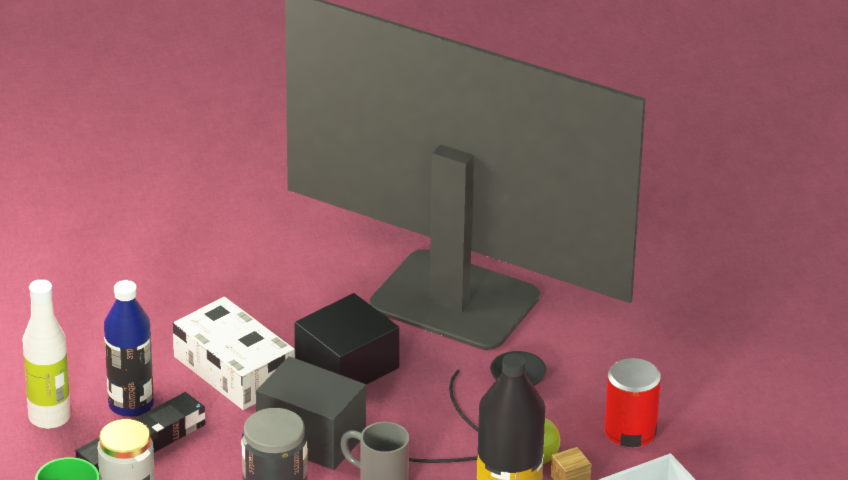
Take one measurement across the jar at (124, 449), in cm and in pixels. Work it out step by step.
True size: about 7.2 cm
Endpoints: (98, 449), (152, 449)
Size in pixels = 152 - 98 = 54 px
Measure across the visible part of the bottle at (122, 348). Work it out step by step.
True size: about 6.3 cm
Endpoints: (105, 350), (150, 347)
Size in pixels = sqrt((150 - 105)^2 + (350 - 347)^2) = 45 px
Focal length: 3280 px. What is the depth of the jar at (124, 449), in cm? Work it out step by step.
Depth = focal length * true size / size in pixels = 3280 * 7.2 / 54 = 437.3 cm
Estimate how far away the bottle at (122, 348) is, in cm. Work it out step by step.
Depth = focal length * true size / size in pixels = 3280 * 6.3 / 45 = 459.2 cm
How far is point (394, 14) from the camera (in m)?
5.533
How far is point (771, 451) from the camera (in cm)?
463.2
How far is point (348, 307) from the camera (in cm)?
475.9
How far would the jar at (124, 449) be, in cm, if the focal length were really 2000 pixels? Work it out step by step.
Depth = focal length * true size / size in pixels = 2000 * 7.2 / 54 = 266.7 cm
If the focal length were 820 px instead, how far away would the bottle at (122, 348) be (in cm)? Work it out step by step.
Depth = focal length * true size / size in pixels = 820 * 6.3 / 45 = 114.8 cm
